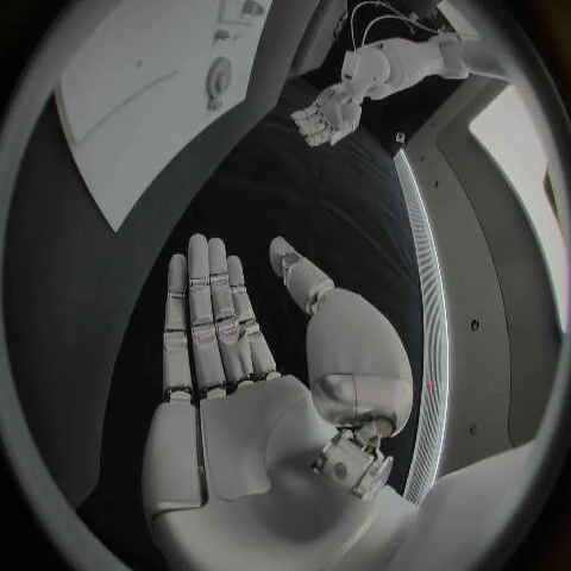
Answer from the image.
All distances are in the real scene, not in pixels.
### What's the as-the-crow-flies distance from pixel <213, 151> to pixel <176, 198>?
13.6 cm.

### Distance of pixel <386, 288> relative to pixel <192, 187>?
108.2 cm.

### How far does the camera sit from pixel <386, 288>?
90.3 cm.

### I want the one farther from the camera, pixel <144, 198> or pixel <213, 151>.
Pixel <213, 151>.

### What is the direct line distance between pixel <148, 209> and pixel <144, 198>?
2.2 cm.

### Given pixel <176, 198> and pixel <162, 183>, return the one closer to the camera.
Pixel <162, 183>.

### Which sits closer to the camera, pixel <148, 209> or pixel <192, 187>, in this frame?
Pixel <148, 209>.

